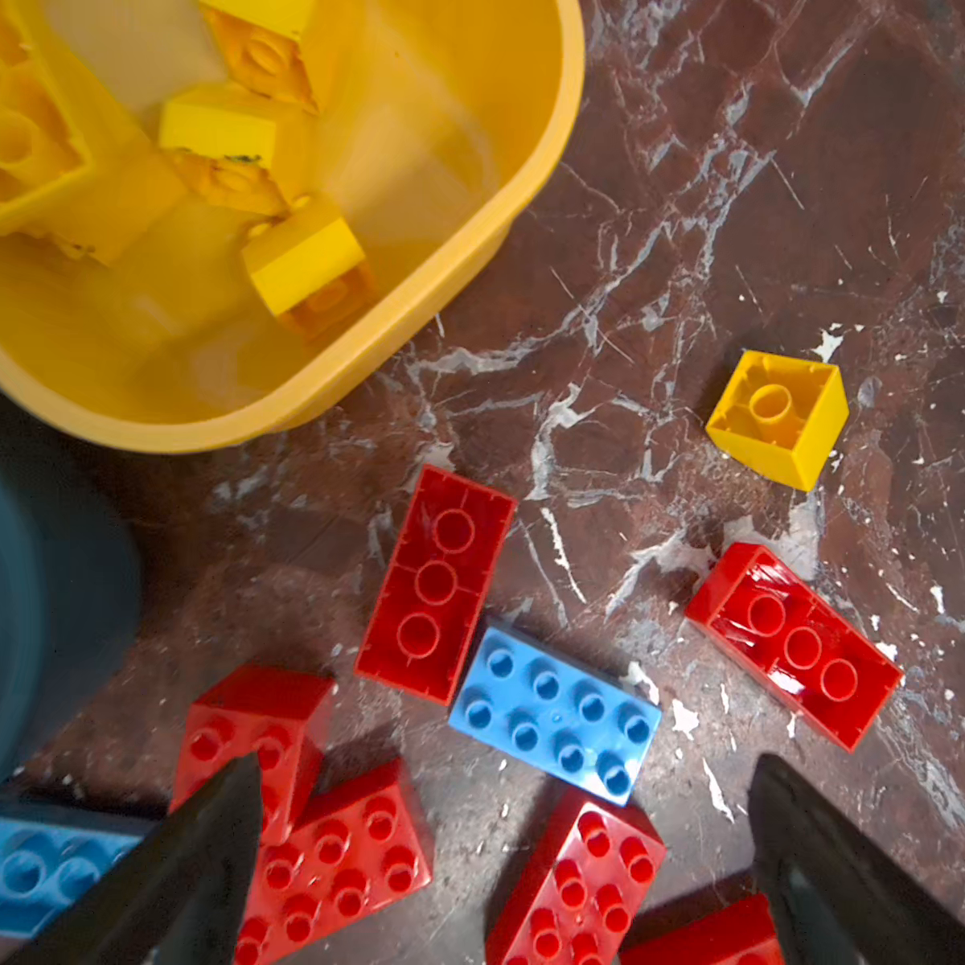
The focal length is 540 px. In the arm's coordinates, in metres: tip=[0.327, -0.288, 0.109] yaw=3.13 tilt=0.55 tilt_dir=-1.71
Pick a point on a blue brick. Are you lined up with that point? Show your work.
Blue brick: at (547, 712)
Spot straight below the gripper: (480, 674)
Error right in the image ≈ 0.021 m
Error up in the image ≈ -0.012 m
Image right, in the arm's axes = (cos(yaw), sin(yaw)) = (cos(3.13), sin(3.13)) = (-1.000, 0.012)
Image up, in the arm's axes = (-sin(yaw), cos(yaw)) = (-0.012, -1.000)
Move = error right × image right + error up × image up = 0.021 × (-1.000, 0.012) + (-0.012) × (-0.012, -1.000) = (-0.021, 0.012) m
Target = tip + move = (0.327, -0.288) + (-0.021, 0.012) = (0.306, -0.276) m
Length of the move = √((-0.021)² + 0.012²) = 0.024 m
Lined up (within 0.02 m)? 0.024 ≥ 0.02, so no
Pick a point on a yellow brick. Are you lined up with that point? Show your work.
Yellow brick: at (778, 420)
Spot straight below the gripper: (480, 674)
Error right in the image ≈ 0.098 m
Error up in the image ≈ 0.076 m
Image right, in the arm's axes = (cos(yaw), sin(yaw)) = (cos(3.13), sin(3.13)) = (-1.000, 0.012)
Image up, in the arm's axes = (-sin(yaw), cos(yaw)) = (-0.012, -1.000)
Move = error right × image right + error up × image up = 0.098 × (-1.000, 0.012) + 0.076 × (-0.012, -1.000) = (-0.099, -0.075) m
Target = tip + move = (0.327, -0.288) + (-0.099, -0.075) = (0.228, -0.363) m
Length of the move = √((-0.099)² + (-0.075)²) = 0.124 m
Lined up (within 0.02 m)? 0.124 ≥ 0.02, so no
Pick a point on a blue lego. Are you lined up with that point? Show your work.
Blue lego: at (38, 849)
Spot straight below the gripper: (480, 674)
Error right in the image ≈ -0.136 m
Error up in the image ≈ -0.049 m
Image right, in the arm's axes = (cos(yaw), sin(yaw)) = (cos(3.13), sin(3.13)) = (-1.000, 0.012)
Image up, in the arm's axes = (-sin(yaw), cos(yaw)) = (-0.012, -1.000)
Move = error right × image right + error up × image up = -0.136 × (-1.000, 0.012) + (-0.049) × (-0.012, -1.000) = (0.137, 0.047) m
Target = tip + move = (0.327, -0.288) + (0.137, 0.047) = (0.464, -0.241) m
Length of the move = √(0.137² + 0.047²) = 0.145 m
Lined up (within 0.02 m)? 0.145 ≥ 0.02, so no
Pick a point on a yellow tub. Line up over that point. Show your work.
Yellow tub: at (145, 353)
Spot straight below the gripper: (480, 674)
Error right in the image ≈ -0.107 m
Error up in the image ≈ 0.096 m
Image right, in the arm's axes = (cos(yaw), sin(yaw)) = (cos(3.13), sin(3.13)) = (-1.000, 0.012)
Image up, in the arm's axes = (-sin(yaw), cos(yaw)) = (-0.012, -1.000)
Move = error right × image right + error up × image up = -0.107 × (-1.000, 0.012) + 0.096 × (-0.012, -1.000) = (0.106, -0.097) m
Target = tip + move = (0.327, -0.288) + (0.106, -0.097) = (0.433, -0.385) m
Length of the move = √(0.106² + (-0.097)²) = 0.144 m
Lined up to begin with (within 0.02 m)? 0.144 ≥ 0.02, so no
